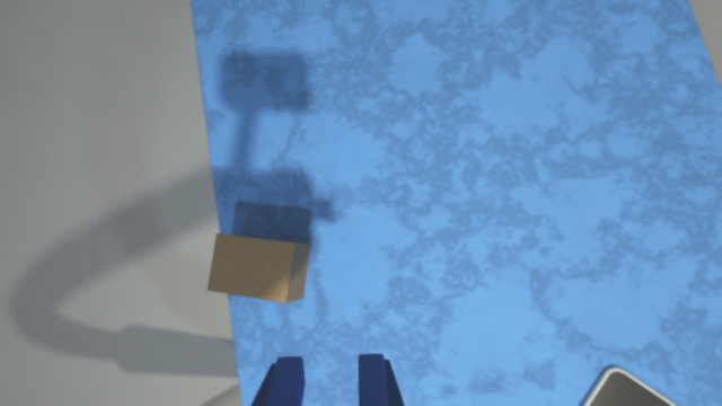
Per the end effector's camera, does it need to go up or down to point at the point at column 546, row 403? Down.
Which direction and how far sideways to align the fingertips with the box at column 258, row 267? Left: 3.4 in.
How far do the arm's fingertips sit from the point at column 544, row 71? 15.9 in.
